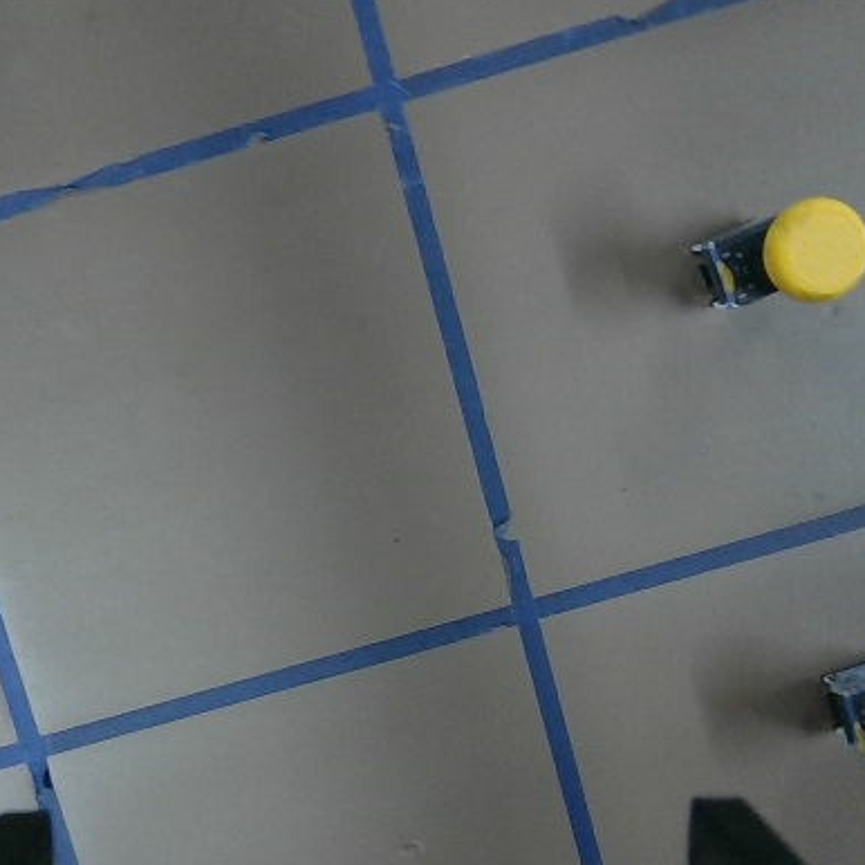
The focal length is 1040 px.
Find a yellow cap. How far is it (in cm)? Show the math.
Location: (816, 240)
Opposite edges: (816, 198), (816, 301)
Apparent size = 301 - 198 = 103 px
True size: about 3.8 cm
Depth = focal length * true size / apparent size = 1040 * 3.8 / 103 = 38.4 cm
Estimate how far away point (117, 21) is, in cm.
44.8
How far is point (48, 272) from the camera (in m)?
0.462
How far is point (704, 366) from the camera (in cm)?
46.6
